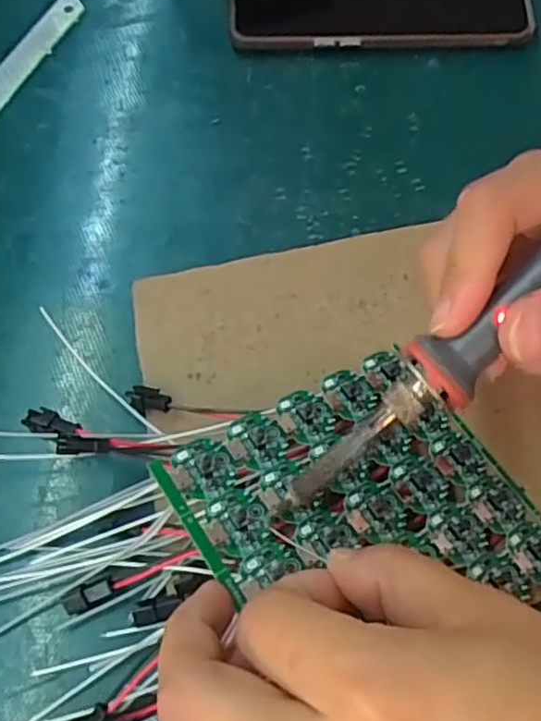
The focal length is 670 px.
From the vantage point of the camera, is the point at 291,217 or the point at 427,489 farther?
the point at 291,217

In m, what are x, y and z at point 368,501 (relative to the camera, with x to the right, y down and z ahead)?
(0.035, 0.051, 0.239)

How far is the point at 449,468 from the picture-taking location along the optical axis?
25.5 cm

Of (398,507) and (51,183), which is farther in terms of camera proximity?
(51,183)

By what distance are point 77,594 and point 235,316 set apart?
0.422 ft

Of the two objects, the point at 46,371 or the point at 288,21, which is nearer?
the point at 46,371

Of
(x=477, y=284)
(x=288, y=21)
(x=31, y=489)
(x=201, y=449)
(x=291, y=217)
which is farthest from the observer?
(x=288, y=21)

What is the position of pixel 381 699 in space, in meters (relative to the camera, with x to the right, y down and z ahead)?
(0.023, 0.071, 0.140)

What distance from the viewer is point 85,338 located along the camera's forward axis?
0.988 ft

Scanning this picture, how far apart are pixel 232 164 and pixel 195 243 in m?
0.049

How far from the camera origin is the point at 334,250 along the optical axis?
0.311m

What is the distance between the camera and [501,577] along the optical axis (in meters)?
0.233

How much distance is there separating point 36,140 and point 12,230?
54 millimetres

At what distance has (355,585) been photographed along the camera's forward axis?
0.193m

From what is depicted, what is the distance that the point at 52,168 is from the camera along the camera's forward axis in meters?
0.339

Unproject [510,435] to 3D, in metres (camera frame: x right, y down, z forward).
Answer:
(0.099, 0.031, 0.270)

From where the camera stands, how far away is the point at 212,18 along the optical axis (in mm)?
381

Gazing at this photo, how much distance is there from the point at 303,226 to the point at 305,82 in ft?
0.310

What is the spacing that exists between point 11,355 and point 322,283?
0.463 feet

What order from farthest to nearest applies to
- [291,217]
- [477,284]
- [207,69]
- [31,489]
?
1. [207,69]
2. [291,217]
3. [31,489]
4. [477,284]

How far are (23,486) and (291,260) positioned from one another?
5.92 inches

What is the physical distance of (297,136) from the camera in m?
0.340

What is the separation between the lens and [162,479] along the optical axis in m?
0.225
